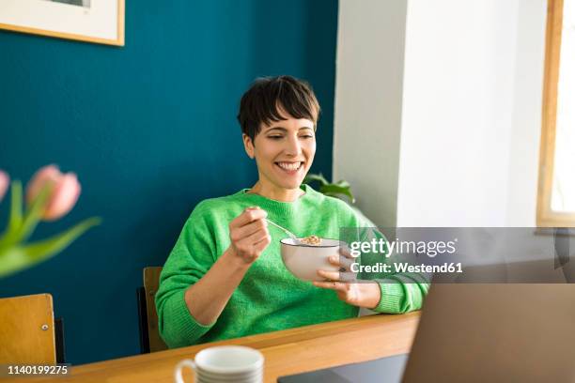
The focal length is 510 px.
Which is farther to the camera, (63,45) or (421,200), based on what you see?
(421,200)

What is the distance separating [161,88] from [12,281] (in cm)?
79

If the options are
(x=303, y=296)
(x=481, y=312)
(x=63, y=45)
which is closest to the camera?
(x=481, y=312)

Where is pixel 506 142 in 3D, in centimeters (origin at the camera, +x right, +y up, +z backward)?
(102, 23, -240)

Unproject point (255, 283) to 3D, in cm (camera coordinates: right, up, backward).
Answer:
(-8, -23, -126)

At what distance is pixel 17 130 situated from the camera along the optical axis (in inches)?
62.1

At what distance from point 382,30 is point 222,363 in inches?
68.9

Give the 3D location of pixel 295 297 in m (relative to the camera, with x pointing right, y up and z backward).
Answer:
(0.02, -0.26, -1.29)

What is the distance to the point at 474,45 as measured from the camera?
2.22m

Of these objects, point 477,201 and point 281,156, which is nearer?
point 281,156

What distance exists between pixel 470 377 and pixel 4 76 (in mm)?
1540

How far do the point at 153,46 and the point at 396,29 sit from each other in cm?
94

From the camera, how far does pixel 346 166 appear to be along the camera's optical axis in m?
2.23

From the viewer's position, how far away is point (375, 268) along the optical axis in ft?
4.68

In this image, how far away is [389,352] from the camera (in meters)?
0.97

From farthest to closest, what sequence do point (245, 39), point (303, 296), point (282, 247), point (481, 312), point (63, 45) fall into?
point (245, 39), point (63, 45), point (303, 296), point (282, 247), point (481, 312)

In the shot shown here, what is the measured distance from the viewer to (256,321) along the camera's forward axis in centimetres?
124

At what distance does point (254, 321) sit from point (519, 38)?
6.37ft

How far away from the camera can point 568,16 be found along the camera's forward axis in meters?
2.41

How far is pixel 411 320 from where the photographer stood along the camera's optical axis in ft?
3.89

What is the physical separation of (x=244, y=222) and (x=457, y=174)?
1469mm

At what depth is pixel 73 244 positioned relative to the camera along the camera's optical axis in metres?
1.66

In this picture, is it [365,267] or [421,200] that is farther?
[421,200]
